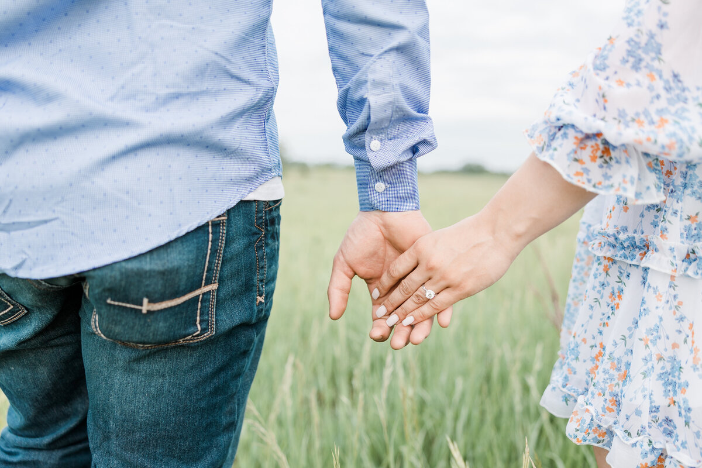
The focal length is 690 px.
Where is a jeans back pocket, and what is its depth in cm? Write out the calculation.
Position in the image: (161, 291)
Edge pixels: (94, 330), (223, 247)
Apparent size = √((223 - 94)² + (330 - 247)²) = 153 px
Actual size ≈ 15.6 cm
Depth = focal length · actual size / apparent size = 690 · 15.6 / 153 = 70.4 cm
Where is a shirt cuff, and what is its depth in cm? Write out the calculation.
Position in the image: (387, 186)
Edge pixels: (355, 183), (417, 189)
Apparent size = √((417 - 355)² + (189 - 183)²) = 62 px
Actual size ≈ 8.7 cm
Depth = focal length · actual size / apparent size = 690 · 8.7 / 62 = 96.8 cm
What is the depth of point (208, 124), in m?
0.707
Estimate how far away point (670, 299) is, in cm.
74.2
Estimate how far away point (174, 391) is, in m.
0.742
